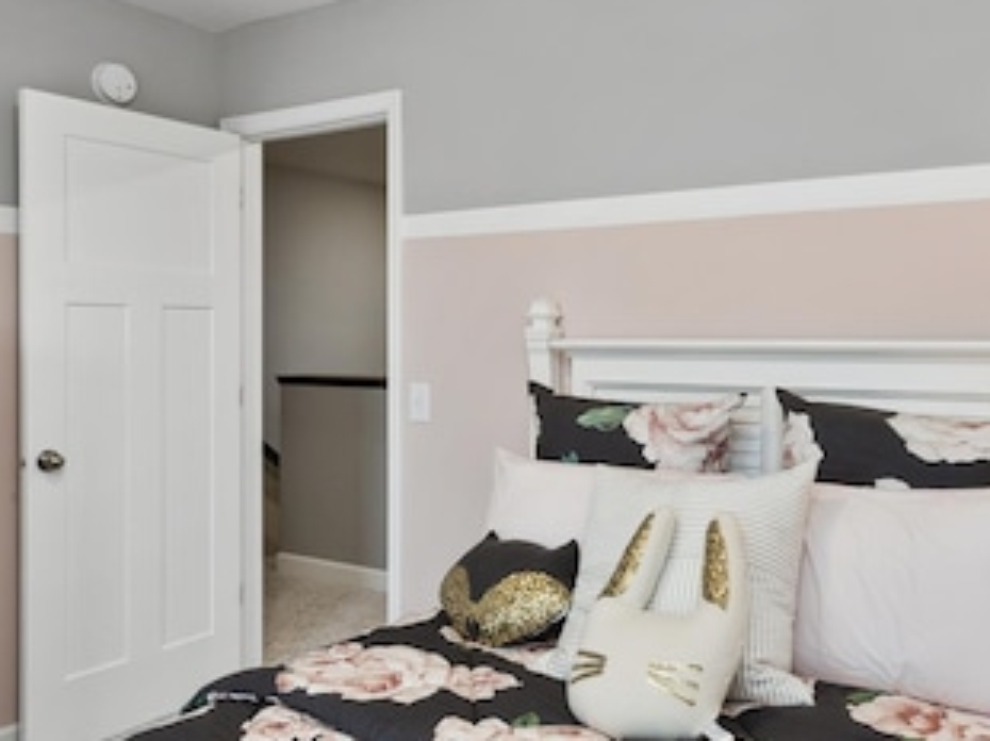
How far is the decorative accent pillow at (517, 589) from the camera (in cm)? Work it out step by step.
Opposite edges: (440, 587), (574, 587)
True size: about 27.2 cm
Size in pixels = 574 - 440 = 134 px
Focal length: about 970 px
Distance from the camera = focal length * true size / size in pixels = 970 * 27.2 / 134 = 196.9 cm
